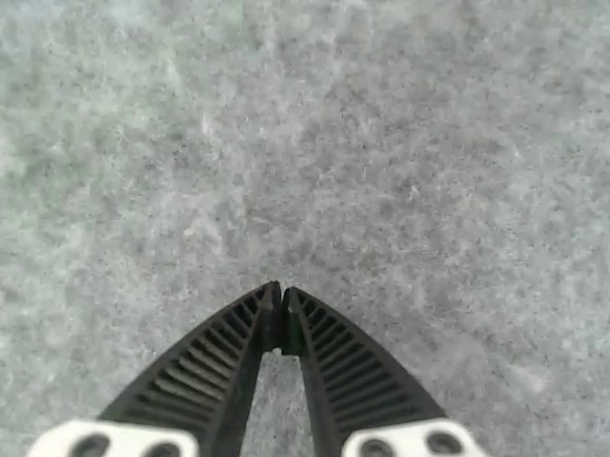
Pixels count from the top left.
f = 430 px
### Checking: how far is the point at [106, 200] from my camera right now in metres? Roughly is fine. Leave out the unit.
0.14

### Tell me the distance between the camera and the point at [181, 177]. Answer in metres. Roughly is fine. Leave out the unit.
0.14

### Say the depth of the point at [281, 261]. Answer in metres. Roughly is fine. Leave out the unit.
0.14

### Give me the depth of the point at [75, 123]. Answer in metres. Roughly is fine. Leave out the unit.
0.14

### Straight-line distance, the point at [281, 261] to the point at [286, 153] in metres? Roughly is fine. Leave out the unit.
0.04

